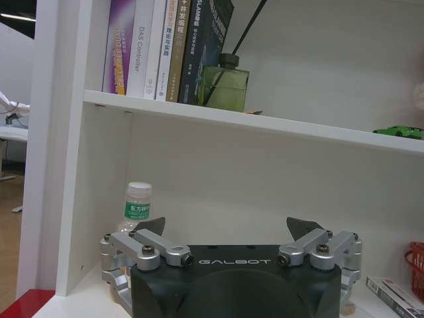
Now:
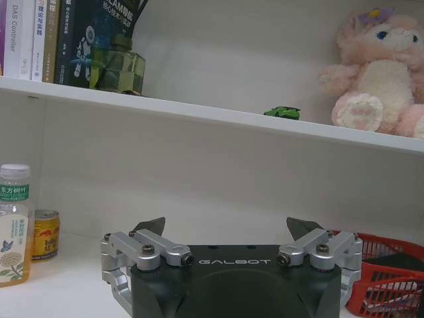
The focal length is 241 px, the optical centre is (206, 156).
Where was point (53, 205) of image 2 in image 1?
hidden
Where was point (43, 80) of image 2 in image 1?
[166, 99]
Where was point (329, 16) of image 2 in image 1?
[419, 31]
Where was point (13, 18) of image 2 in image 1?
[139, 40]
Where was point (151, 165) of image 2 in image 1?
[236, 178]
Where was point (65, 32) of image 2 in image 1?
[192, 53]
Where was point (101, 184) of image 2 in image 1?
[186, 196]
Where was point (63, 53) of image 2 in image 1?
[189, 73]
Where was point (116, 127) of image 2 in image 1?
[203, 140]
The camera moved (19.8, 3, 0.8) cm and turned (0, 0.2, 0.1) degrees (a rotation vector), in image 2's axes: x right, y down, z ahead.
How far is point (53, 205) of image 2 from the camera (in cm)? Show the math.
In image 1: hidden, so can't triangulate
Depth ≈ 57.4 cm
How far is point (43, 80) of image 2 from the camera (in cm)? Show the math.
In image 1: (166, 99)
Lens distortion: small
Without the rotation = (166, 99) rotated by (0, -0.2, -0.1) degrees = (165, 99)
Disparity in x = 165 − 43 = 122 px
Pixels from centre = 165 − 206 = -41 px
Depth = (focal length × move right − pixels from centre × move ahead) ÷ disparity = (241 × 19.8 − (-41) × 0.8) ÷ 122 = (4771.8 − (-32.8)) ÷ 122 = 4804.6 ÷ 122 = 39.4 cm
